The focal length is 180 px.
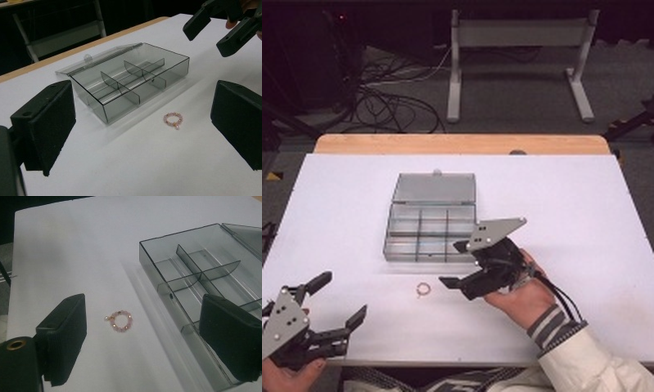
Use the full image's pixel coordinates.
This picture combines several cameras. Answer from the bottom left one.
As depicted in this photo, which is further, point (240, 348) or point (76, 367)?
point (76, 367)

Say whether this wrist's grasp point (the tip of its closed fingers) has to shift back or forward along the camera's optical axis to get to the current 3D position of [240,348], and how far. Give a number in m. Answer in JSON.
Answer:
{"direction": "back", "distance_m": 0.039}

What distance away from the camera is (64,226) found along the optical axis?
13.14 inches

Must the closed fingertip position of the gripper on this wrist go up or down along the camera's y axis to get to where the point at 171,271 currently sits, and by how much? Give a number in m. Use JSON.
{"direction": "up", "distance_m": 0.039}

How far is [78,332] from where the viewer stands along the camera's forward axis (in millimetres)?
80

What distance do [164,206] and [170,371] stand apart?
33.6 cm

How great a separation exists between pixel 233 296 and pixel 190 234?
0.336 feet

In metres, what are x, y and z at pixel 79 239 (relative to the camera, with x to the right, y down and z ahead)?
(-0.092, -0.096, 0.310)

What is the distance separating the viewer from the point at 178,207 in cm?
38.0

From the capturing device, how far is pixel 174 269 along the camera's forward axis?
263 millimetres

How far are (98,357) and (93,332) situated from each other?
3.0cm

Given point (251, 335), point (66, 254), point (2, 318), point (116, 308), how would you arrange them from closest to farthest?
1. point (251, 335)
2. point (116, 308)
3. point (66, 254)
4. point (2, 318)

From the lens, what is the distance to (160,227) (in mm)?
334

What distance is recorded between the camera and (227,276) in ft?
0.835

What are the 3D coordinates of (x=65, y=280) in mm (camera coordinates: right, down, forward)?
(-94, -19, 251)

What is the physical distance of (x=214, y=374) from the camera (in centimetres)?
15.4

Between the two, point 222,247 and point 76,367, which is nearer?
point 76,367

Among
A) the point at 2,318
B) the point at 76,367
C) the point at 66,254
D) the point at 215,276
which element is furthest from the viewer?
the point at 2,318

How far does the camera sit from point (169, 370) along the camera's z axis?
0.180 metres

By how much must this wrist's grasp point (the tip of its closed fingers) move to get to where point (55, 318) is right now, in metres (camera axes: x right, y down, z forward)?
(-0.034, 0.003, -0.043)

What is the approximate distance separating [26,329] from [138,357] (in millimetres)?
135

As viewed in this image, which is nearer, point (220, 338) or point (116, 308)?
point (220, 338)

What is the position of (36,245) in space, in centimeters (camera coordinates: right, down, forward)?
(-16.4, -8.4, 29.9)

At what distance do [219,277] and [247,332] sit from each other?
0.664 feet

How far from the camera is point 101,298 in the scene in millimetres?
233

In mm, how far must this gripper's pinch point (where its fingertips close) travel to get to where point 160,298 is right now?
126

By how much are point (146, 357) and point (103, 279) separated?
0.122 meters
